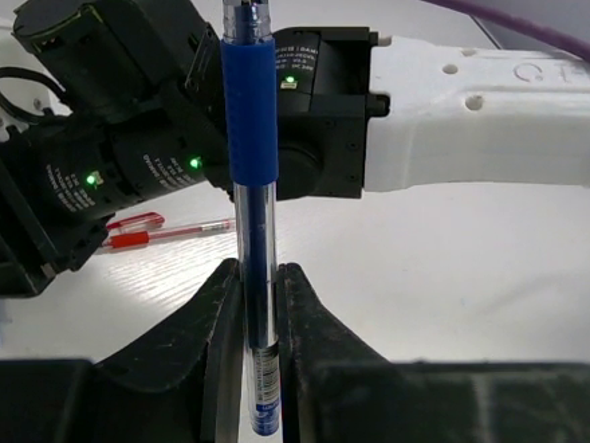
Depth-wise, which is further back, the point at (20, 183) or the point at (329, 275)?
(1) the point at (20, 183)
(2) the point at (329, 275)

(2)

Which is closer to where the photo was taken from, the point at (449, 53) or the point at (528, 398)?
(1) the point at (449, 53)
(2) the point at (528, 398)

(2)

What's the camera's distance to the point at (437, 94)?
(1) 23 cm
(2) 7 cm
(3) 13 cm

(1)

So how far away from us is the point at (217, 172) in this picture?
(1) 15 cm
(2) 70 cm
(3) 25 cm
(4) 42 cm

(3)

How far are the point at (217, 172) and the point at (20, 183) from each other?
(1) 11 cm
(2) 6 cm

(1)

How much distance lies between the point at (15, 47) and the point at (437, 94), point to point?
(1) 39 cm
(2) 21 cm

(2)

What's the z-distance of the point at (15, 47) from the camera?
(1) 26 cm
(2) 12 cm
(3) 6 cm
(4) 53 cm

(1)

